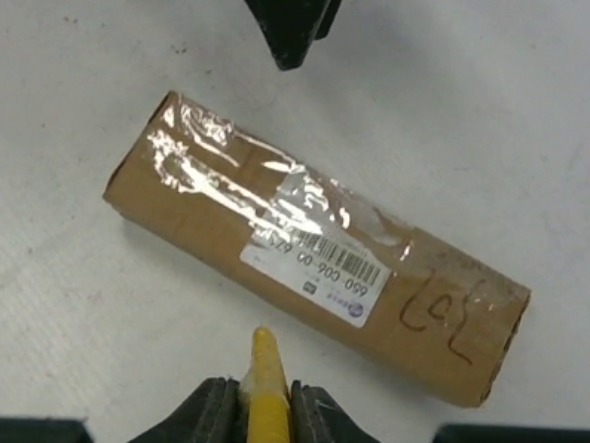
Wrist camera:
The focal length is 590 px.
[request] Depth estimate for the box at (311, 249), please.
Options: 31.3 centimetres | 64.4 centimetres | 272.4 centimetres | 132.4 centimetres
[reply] 31.3 centimetres
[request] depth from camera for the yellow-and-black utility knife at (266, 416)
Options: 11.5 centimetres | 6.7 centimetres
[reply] 11.5 centimetres
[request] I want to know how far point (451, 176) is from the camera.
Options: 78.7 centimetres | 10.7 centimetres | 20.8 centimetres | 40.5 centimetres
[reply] 40.5 centimetres
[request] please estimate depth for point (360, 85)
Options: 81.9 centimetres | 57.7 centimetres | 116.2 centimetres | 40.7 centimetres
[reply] 40.7 centimetres
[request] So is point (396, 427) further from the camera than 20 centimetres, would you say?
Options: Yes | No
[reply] Yes
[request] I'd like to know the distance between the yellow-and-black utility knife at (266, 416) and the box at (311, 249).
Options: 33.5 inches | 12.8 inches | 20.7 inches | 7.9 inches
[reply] 7.9 inches
